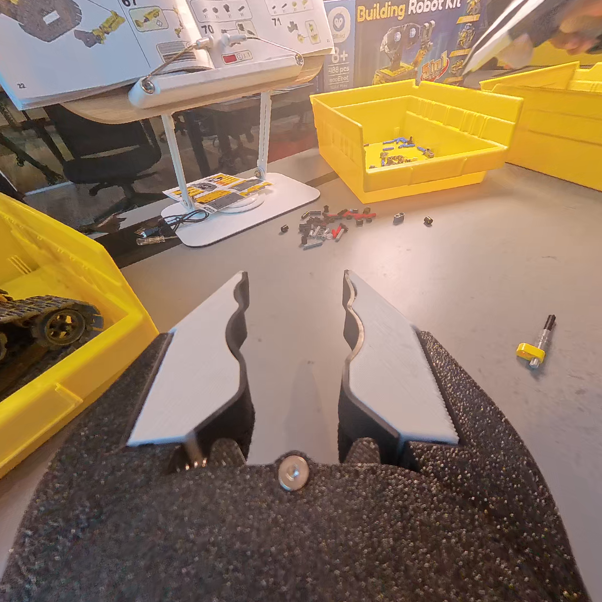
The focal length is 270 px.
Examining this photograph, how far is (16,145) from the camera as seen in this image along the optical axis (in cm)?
265.2

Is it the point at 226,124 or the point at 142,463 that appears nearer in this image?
the point at 142,463

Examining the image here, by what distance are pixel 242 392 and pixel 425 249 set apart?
29.2 cm

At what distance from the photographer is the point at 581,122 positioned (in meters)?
0.341

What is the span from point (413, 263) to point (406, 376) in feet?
0.784

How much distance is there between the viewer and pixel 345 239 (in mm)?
337

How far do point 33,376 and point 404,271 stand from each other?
1.125 feet

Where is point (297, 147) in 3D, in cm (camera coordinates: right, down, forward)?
(-1.0, -56.3, 98.4)

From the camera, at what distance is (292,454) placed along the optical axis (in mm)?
168

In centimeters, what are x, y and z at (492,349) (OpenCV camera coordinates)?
(14.7, 3.6, 20.6)

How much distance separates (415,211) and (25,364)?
44.1cm

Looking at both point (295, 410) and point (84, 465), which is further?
point (295, 410)

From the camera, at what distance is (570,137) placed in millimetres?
357

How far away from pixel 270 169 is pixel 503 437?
58.2 cm

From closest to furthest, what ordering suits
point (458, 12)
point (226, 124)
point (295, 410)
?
point (295, 410) < point (458, 12) < point (226, 124)

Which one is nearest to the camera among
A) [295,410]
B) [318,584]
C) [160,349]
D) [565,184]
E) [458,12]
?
[318,584]

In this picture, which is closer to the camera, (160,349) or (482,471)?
(482,471)

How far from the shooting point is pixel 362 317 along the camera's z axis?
10.1 centimetres

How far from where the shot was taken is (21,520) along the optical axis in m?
0.156

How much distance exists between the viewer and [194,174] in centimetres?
242.5

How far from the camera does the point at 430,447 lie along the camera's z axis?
6.1 cm

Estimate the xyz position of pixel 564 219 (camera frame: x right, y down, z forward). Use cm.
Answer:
(31.1, -9.7, 31.8)

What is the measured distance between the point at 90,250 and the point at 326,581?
212mm
